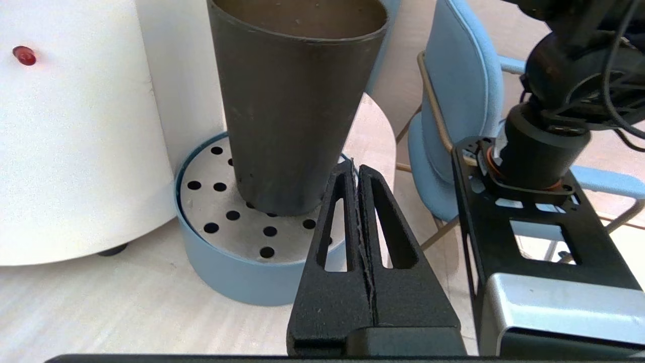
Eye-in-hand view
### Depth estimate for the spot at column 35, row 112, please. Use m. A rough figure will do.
0.14 m

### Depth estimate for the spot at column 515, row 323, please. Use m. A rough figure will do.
0.27 m

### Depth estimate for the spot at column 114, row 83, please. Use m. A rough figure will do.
0.15 m

